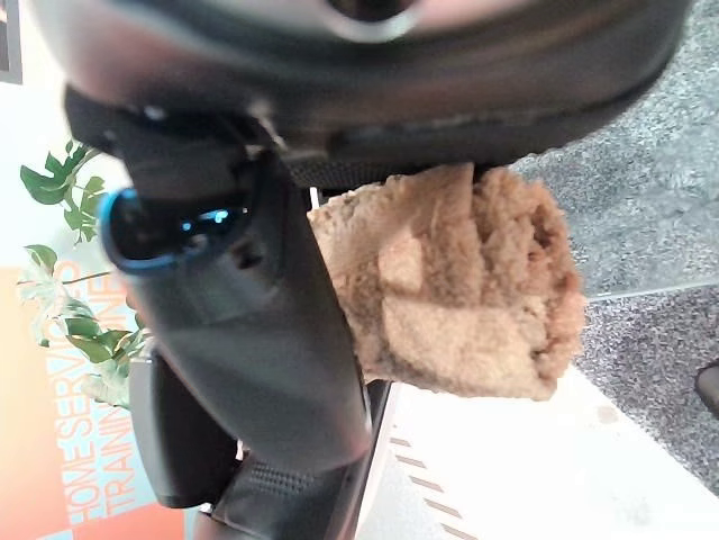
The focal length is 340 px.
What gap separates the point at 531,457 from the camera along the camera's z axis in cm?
58.0

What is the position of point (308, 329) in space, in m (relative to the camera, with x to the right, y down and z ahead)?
(-0.010, 0.010, 0.070)

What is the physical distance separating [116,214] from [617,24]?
0.076 metres

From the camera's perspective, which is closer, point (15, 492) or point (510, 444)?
point (510, 444)

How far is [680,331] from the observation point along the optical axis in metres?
0.417

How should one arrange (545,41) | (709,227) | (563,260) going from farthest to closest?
(709,227)
(563,260)
(545,41)

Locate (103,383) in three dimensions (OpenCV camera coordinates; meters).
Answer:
(-0.676, 0.273, 0.905)

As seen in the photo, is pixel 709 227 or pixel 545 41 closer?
pixel 545 41

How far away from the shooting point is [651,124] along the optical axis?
422 millimetres

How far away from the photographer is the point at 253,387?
2.85 inches

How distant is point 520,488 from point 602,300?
0.364 m

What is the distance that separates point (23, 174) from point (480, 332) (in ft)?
3.653

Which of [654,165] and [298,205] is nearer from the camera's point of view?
[298,205]

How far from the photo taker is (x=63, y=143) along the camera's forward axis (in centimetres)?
111.4

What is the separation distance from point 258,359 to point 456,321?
0.164 feet

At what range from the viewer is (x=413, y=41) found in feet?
0.133

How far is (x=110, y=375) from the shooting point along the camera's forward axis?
0.902 m

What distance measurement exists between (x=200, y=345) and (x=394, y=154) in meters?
0.050

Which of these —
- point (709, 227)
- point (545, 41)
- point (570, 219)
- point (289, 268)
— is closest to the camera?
point (545, 41)

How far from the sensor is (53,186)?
2.746 feet

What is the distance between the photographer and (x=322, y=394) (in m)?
0.080

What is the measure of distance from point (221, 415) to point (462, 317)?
2.44 inches

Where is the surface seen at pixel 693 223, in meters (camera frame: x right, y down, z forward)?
(0.398, -0.067, 0.397)
